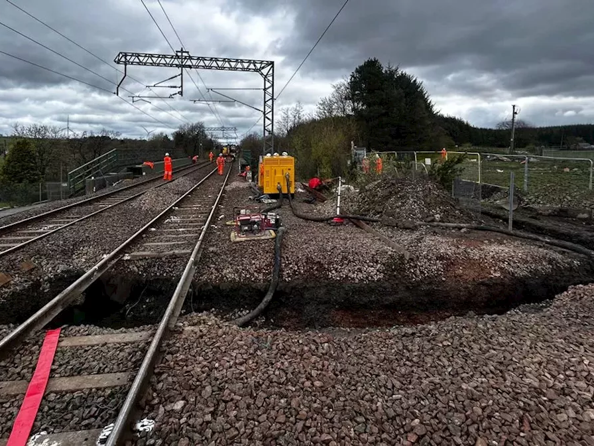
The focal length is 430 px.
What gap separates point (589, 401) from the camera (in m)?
3.81

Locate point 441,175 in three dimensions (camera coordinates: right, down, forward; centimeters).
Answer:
(515, -169, 1578)

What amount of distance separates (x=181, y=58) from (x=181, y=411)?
66.9 feet

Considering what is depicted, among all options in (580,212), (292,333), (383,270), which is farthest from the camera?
(580,212)

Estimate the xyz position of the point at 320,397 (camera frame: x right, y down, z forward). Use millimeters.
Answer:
(198, 1498, 3739)

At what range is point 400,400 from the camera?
3.71 m

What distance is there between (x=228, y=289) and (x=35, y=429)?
430 cm

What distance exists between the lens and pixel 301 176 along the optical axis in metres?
28.6

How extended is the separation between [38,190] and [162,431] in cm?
2858

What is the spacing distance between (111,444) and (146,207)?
1277 cm

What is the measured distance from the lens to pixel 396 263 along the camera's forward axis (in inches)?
335

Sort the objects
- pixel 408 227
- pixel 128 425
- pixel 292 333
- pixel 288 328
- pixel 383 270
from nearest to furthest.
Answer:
1. pixel 128 425
2. pixel 292 333
3. pixel 288 328
4. pixel 383 270
5. pixel 408 227

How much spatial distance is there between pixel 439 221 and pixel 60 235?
9.78 m

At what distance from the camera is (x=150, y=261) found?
328 inches

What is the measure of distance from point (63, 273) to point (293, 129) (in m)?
36.4

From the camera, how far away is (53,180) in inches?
1713

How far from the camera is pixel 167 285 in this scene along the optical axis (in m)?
7.59

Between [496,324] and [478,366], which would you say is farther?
[496,324]

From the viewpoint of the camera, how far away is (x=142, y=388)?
3736 mm

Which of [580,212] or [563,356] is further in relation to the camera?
[580,212]

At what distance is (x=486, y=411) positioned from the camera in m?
3.59

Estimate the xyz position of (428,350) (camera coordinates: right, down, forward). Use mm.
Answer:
(1388, 1354, 4677)

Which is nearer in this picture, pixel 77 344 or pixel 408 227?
pixel 77 344
